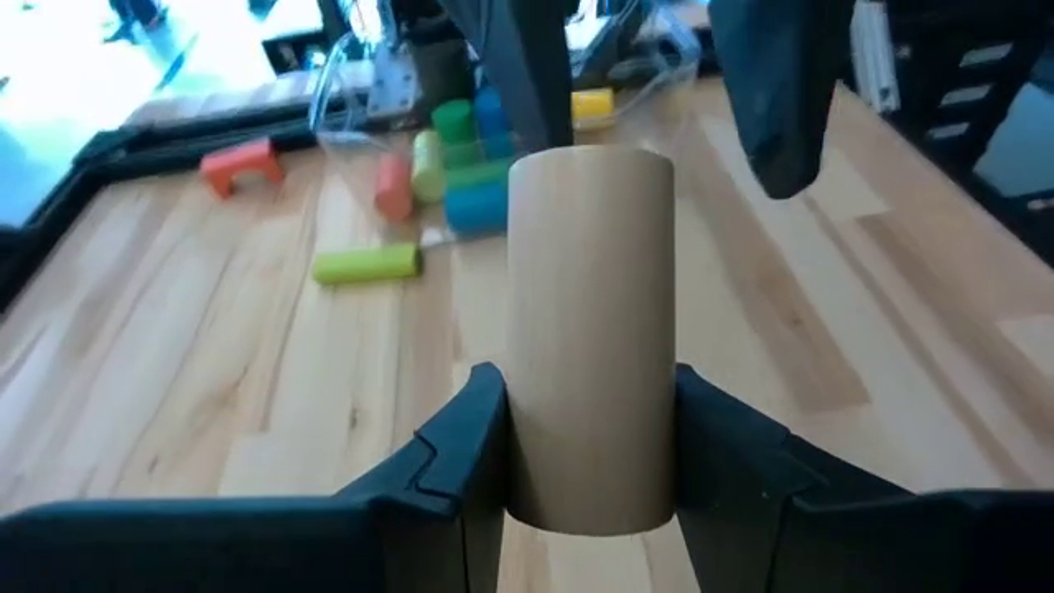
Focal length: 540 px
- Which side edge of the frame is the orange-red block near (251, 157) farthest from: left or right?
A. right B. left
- A
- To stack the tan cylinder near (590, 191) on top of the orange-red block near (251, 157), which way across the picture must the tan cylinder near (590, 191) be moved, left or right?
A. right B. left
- B
